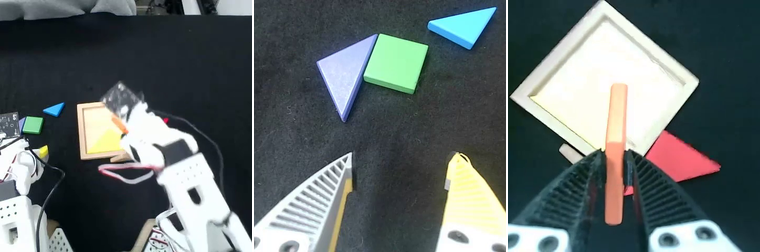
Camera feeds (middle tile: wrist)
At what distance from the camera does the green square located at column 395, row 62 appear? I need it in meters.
0.168

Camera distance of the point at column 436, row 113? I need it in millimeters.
169

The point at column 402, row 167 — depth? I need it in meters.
0.164

